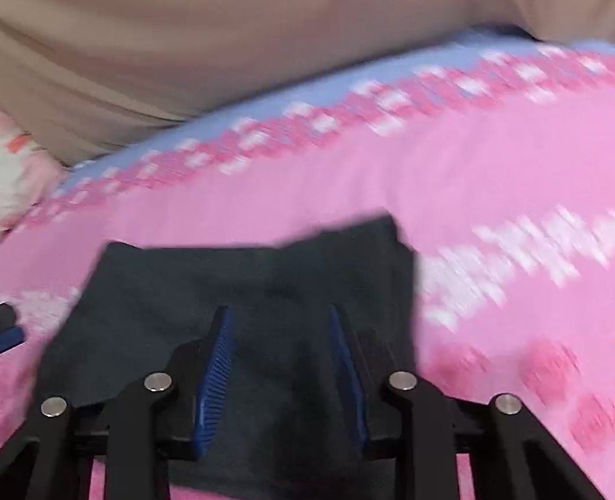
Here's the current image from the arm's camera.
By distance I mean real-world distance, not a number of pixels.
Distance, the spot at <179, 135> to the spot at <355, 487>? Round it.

about 60 cm

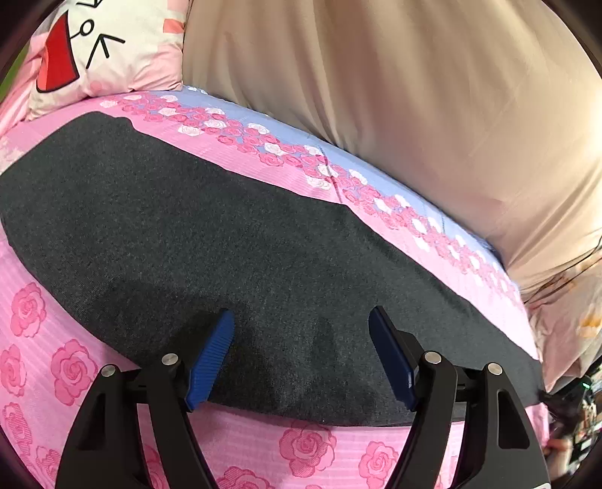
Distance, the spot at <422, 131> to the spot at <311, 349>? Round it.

about 40 cm

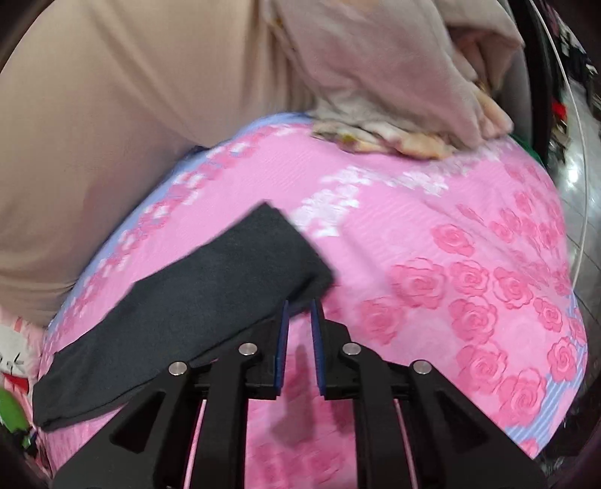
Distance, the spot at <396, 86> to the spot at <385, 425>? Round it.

about 32 cm

